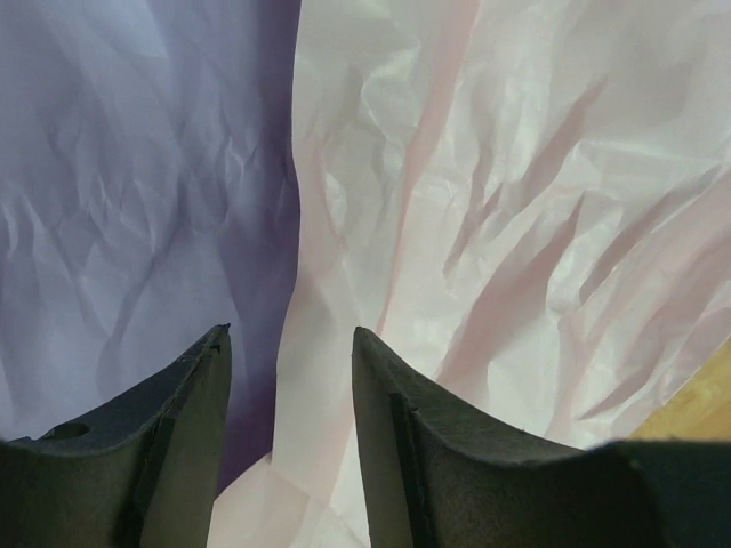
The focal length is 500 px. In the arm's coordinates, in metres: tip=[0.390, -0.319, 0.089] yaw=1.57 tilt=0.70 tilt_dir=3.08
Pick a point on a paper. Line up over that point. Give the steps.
Paper: pixel (55, 130)
Where the gripper would land: (287, 319)
Offset right in the picture ≈ -0.069 m
Offset up in the picture ≈ 0.060 m
Picture right, in the arm's axes = (cos(yaw), sin(yaw)) = (cos(1.57), sin(1.57)) = (0.001, 1.000)
Picture up, in the arm's axes = (-sin(yaw), cos(yaw)) = (-1.000, 0.001)
Move = offset right * picture right + offset up * picture up = -0.069 * (0.001, 1.000) + 0.060 * (-1.000, 0.001) = (-0.060, -0.069) m
Target = tip + move = (0.390, -0.319) + (-0.060, -0.069) = (0.330, -0.388) m
Length of the move = sqrt((-0.060)^2 + (-0.069)^2) = 0.091 m
Lined up already (within 0.02 m)? 0.091 >= 0.02, so no
